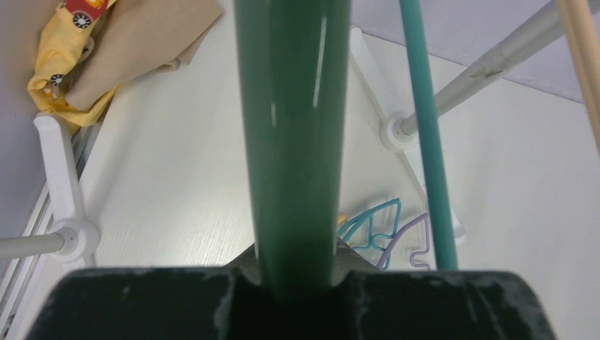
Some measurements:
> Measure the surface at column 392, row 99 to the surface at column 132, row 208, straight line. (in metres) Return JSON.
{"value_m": 0.424}
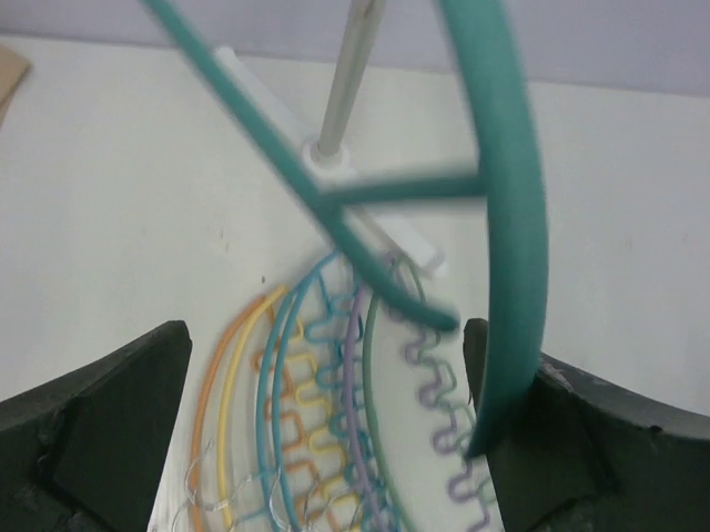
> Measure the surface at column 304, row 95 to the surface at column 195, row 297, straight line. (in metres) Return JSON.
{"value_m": 0.279}
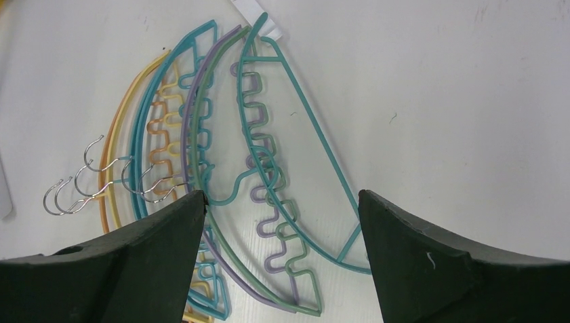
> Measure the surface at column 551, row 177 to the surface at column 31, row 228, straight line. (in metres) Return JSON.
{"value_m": 0.755}
